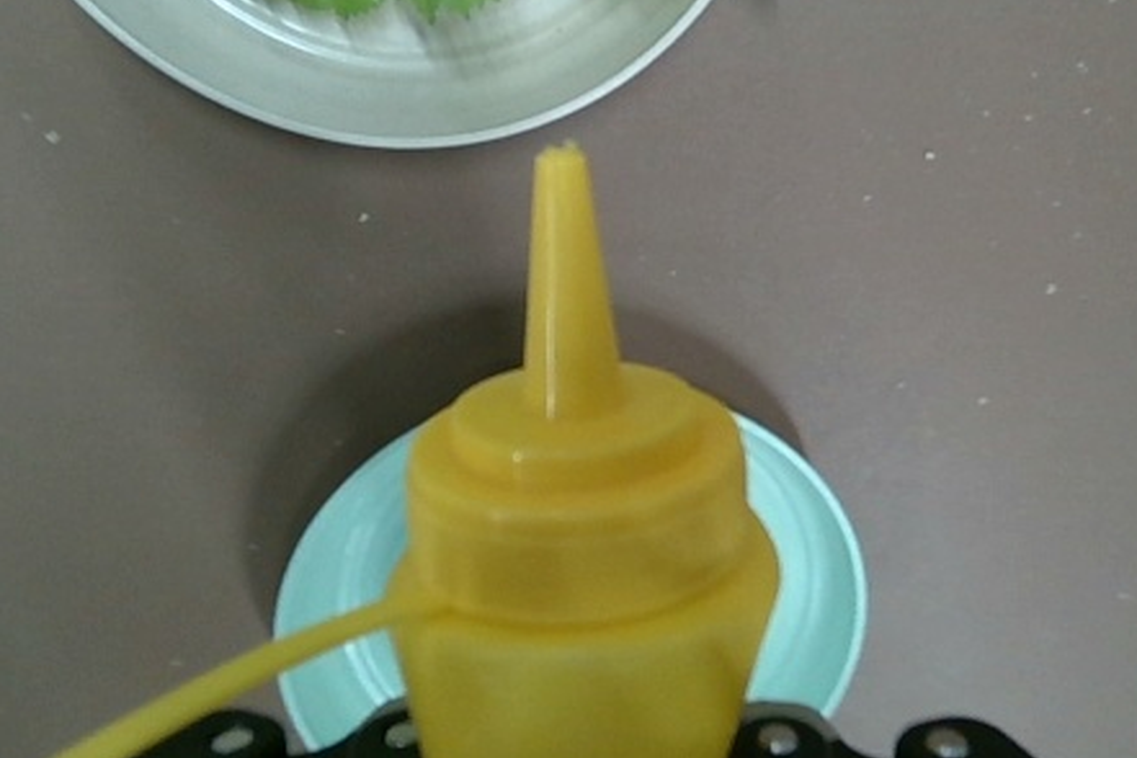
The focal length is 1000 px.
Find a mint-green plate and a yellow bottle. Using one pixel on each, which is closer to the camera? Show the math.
Mint-green plate: at (351, 545), depth ≈ 32.0 cm
Yellow bottle: at (586, 576), depth ≈ 9.9 cm
Compare the depths: 9.9 < 32.0
Closer: yellow bottle
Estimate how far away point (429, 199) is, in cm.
29.9
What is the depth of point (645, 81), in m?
0.296
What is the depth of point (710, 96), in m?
0.301
